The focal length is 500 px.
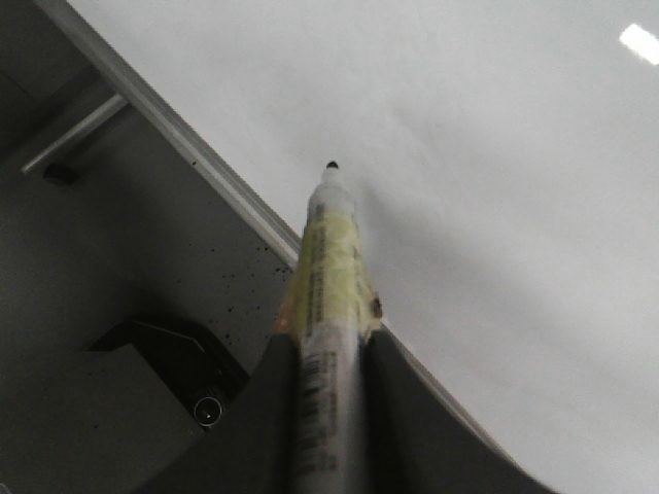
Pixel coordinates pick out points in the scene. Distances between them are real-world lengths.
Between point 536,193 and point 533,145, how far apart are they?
1.9 cm

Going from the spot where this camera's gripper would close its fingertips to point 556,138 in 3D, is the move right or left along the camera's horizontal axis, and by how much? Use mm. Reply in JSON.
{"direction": "right", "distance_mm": 79}

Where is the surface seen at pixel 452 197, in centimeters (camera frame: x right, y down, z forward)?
(5.1, -1.7, 21.7)

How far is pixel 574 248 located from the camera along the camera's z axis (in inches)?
7.65

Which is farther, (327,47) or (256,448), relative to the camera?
(327,47)

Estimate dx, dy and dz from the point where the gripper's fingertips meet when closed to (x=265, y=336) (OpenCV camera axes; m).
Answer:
(-0.151, 0.188, 0.993)

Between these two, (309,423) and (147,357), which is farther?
(147,357)

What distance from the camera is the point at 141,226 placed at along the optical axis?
117.6cm

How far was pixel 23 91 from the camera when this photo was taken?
3.651ft

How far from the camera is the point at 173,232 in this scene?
1.17m

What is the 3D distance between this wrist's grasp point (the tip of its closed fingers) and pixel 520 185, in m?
0.12

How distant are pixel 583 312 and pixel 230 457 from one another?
6.89 inches

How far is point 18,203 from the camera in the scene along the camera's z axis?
1192 mm

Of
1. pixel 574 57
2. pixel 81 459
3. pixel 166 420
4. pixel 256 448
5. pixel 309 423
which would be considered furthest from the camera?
pixel 166 420

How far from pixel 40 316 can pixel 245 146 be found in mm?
1077

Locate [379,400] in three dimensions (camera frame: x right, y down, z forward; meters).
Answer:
(0.008, 0.029, 0.089)

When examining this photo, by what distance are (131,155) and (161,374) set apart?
540 millimetres

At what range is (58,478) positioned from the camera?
0.57 meters

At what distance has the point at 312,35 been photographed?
226mm

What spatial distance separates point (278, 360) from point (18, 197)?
1.32 meters

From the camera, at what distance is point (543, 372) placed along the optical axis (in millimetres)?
224

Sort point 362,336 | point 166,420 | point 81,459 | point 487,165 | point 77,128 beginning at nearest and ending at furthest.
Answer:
point 362,336, point 487,165, point 81,459, point 166,420, point 77,128

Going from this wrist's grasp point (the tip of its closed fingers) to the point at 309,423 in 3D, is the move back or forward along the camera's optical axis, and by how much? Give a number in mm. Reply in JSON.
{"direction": "back", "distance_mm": 25}

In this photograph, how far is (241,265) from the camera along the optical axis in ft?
3.77

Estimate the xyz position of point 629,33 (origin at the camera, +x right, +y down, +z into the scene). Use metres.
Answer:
(0.091, -0.062, 0.156)

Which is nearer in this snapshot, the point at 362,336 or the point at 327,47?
the point at 362,336

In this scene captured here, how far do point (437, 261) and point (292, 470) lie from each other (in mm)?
160
